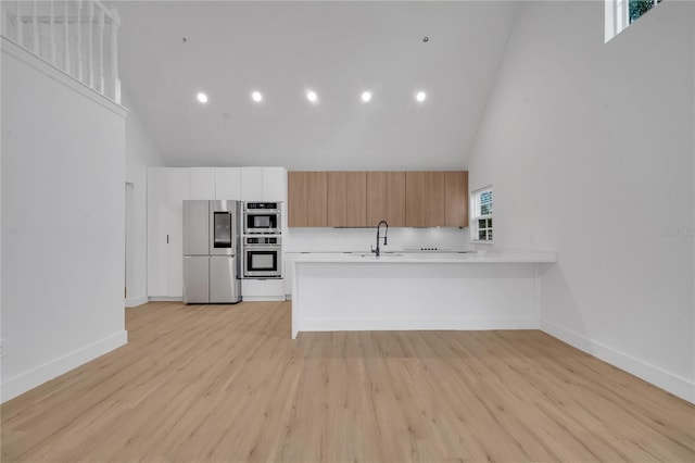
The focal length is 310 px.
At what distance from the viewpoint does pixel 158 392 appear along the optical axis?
221cm

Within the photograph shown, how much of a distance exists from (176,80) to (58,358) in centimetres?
413

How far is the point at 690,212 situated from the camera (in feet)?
6.73

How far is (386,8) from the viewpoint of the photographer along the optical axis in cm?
411

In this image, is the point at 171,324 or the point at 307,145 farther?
the point at 307,145

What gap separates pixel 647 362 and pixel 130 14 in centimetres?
671

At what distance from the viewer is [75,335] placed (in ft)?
8.89

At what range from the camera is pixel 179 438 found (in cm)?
169

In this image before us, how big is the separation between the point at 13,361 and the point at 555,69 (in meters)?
5.42

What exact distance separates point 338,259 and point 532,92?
10.1ft

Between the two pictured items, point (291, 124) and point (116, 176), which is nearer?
point (116, 176)

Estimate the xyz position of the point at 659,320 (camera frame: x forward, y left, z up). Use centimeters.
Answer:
(226, -226, -64)

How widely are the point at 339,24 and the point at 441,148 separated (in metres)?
2.70

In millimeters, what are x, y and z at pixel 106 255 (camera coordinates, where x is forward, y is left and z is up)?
(3102, 2386, -242)

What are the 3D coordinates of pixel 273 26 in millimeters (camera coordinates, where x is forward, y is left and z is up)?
(4270, 1016, 2795)

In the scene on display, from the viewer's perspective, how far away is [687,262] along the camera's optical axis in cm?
208

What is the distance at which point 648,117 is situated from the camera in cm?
232

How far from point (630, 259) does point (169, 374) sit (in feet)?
12.4

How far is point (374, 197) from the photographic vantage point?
19.0 feet

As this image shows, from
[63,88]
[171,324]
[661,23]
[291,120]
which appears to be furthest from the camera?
[291,120]

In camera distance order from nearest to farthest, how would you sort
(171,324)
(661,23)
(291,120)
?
(661,23) → (171,324) → (291,120)

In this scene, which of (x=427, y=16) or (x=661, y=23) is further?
(x=427, y=16)

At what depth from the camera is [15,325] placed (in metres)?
2.26
